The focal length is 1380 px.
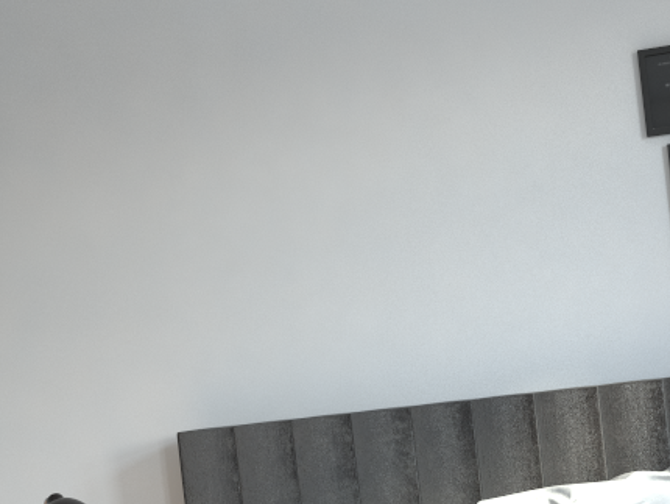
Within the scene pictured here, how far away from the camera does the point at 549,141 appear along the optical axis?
3750 mm

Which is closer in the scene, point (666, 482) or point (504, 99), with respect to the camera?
point (666, 482)

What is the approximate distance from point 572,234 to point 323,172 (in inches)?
28.7

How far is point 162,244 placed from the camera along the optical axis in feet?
13.4

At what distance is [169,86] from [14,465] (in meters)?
1.21

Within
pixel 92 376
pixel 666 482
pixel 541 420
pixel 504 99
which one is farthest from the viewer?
pixel 92 376

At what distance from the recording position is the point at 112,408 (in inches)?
161

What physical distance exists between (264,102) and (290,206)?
31cm

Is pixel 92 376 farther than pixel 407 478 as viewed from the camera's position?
Yes

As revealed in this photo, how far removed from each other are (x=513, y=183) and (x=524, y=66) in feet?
1.04

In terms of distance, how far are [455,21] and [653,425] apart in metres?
1.24

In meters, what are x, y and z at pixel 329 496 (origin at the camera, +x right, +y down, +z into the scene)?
(-0.02, 0.66, 3.70)

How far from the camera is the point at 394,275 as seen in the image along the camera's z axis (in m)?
3.86

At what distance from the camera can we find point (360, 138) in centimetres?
391

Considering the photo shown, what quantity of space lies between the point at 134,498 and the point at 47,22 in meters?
1.41

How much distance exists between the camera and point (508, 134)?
3783 mm

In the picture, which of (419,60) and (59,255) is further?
(59,255)

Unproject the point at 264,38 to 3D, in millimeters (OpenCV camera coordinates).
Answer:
(-195, -598, 4013)

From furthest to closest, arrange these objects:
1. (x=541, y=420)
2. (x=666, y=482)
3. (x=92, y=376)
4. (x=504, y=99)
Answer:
(x=92, y=376) > (x=504, y=99) > (x=541, y=420) > (x=666, y=482)

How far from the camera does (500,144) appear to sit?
3.79 metres

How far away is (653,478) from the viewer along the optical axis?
331 cm

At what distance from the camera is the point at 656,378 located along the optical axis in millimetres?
3523

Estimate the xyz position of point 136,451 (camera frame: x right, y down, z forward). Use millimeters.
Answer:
(-576, 582, 4059)
